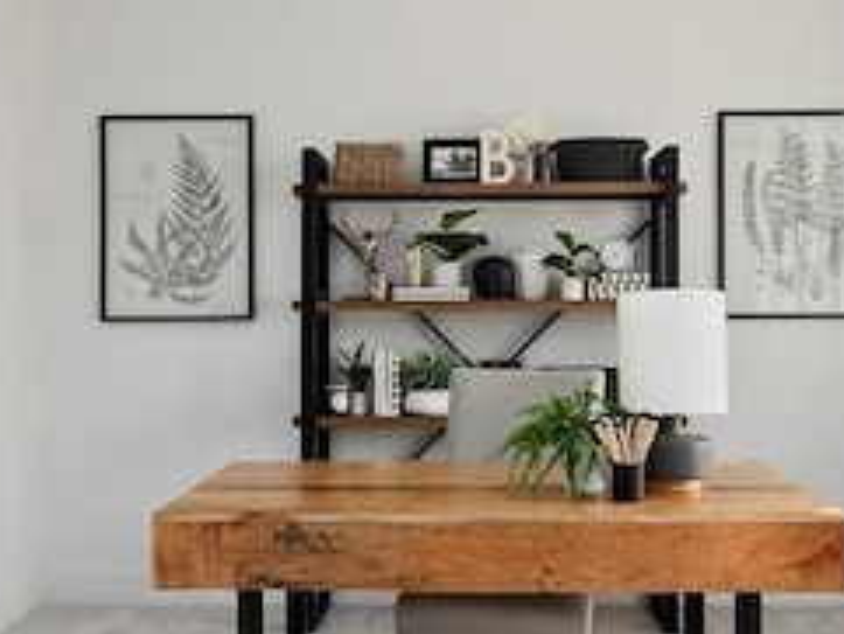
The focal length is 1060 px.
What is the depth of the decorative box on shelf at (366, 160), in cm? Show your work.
Opposite edges: (332, 163), (409, 162)
Real span ≈ 28.3 cm
Span in the image = √((409 − 332)² + (163 − 162)²) = 77 px
Depth = focal length × real span / span in the image = 1060 × 28.3 / 77 = 389.6 cm
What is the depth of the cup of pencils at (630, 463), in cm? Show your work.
Opposite edges: (626, 413), (626, 502)
Real span ≈ 18.4 cm
Span in the image = 502 − 413 = 89 px
Depth = focal length × real span / span in the image = 1060 × 18.4 / 89 = 219.1 cm
